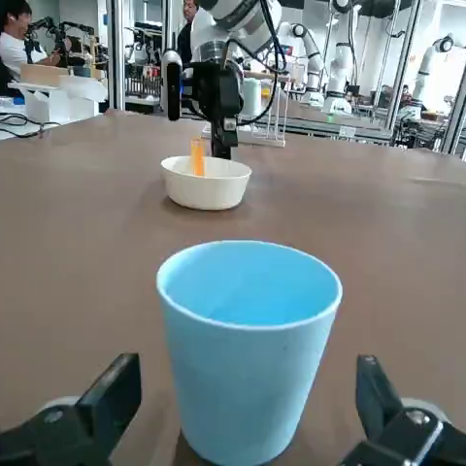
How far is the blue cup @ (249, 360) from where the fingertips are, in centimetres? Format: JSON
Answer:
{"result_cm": 2.4}
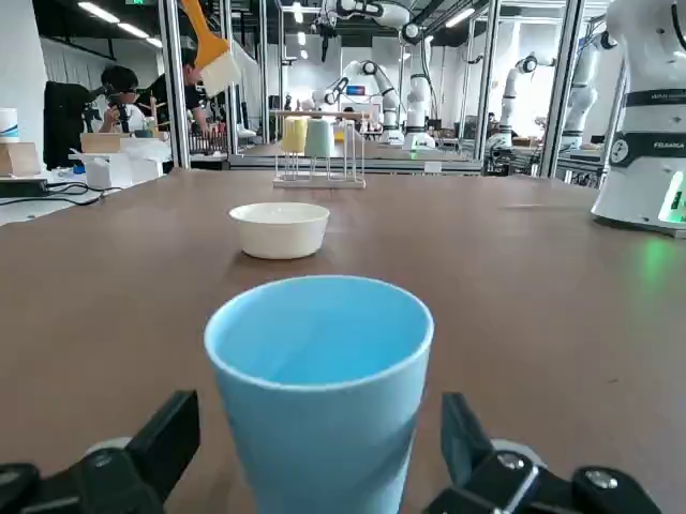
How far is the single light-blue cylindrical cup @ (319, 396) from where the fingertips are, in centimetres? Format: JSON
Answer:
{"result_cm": 4.7}
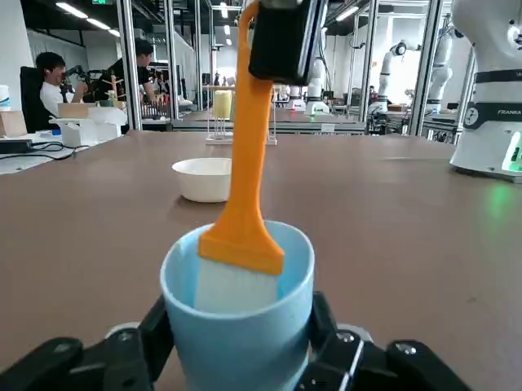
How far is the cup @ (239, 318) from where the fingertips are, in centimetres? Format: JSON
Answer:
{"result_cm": 5.7}
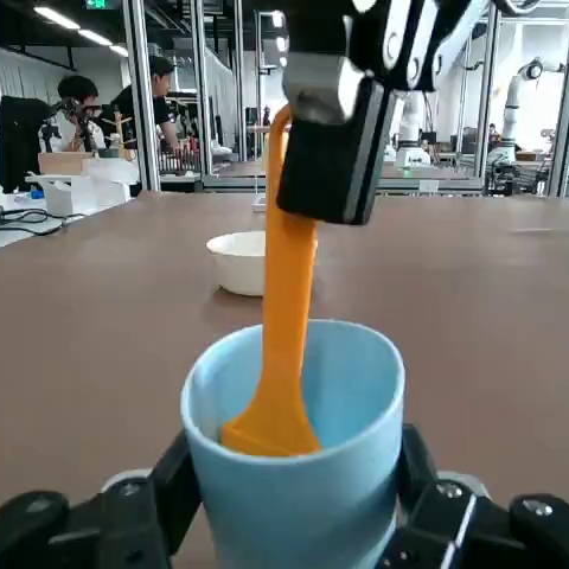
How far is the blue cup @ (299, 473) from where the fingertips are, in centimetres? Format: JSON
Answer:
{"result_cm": 5.4}
